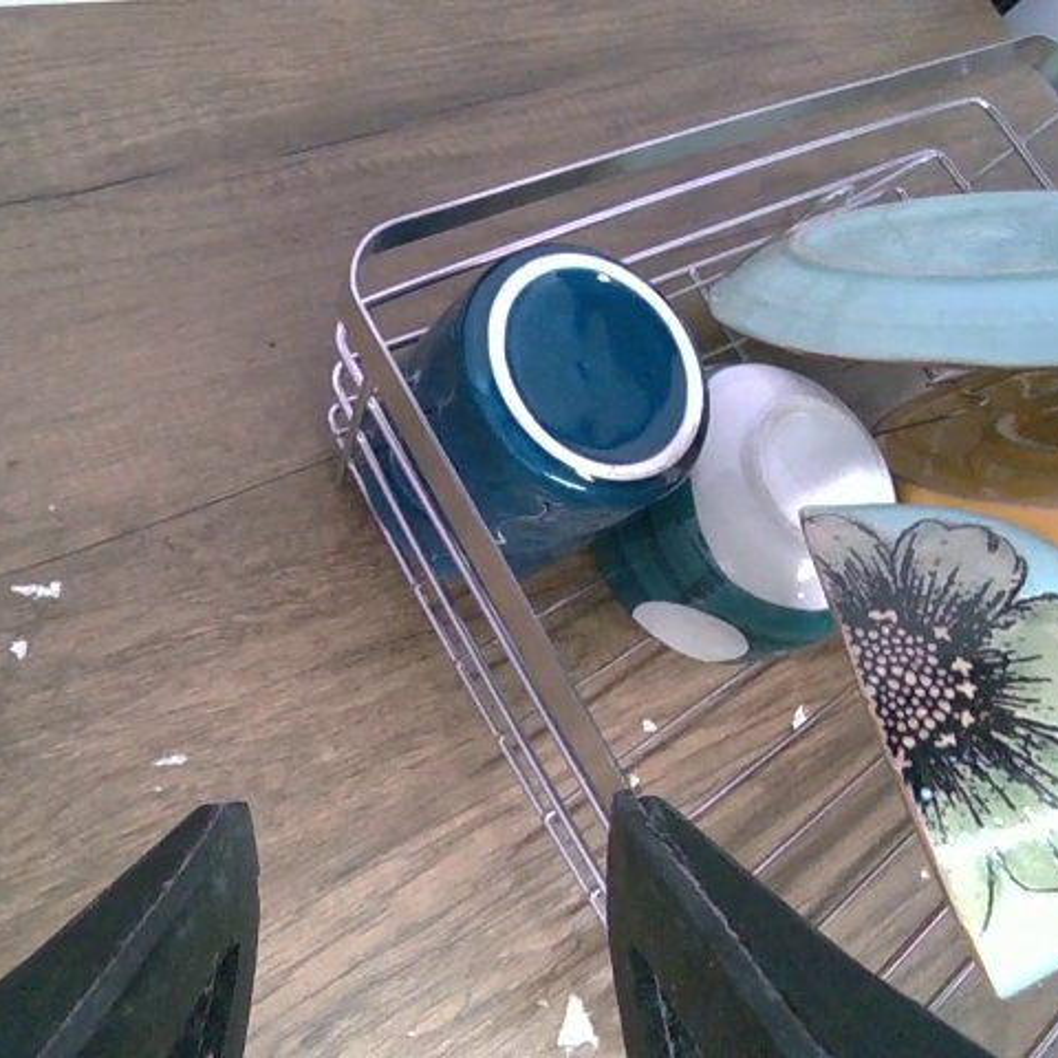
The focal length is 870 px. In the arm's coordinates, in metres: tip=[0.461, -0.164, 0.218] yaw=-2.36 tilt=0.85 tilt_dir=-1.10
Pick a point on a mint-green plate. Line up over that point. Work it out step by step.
Mint-green plate: pixel (995, 276)
Where the gripper would land: (223, 860)
Offset right in the image ≈ 0.217 m
Offset up in the image ≈ 0.175 m
Image right, in the arm's axes = (cos(yaw), sin(yaw)) = (cos(-2.36), sin(-2.36)) = (-0.710, -0.704)
Image up, in the arm's axes = (-sin(yaw), cos(yaw)) = (0.704, -0.710)
Move = offset right · image right + offset up · image up = 0.217 · (-0.710, -0.704) + 0.175 · (0.704, -0.710) = (-0.031, -0.277) m
New position = tip + move = (0.461, -0.164) + (-0.031, -0.277) = (0.430, -0.441) m
Distance to move = √((-0.031)² + (-0.277)²) = 0.279 m
Lined up before the move (within 0.02 m)? 0.279 ≥ 0.02, so no
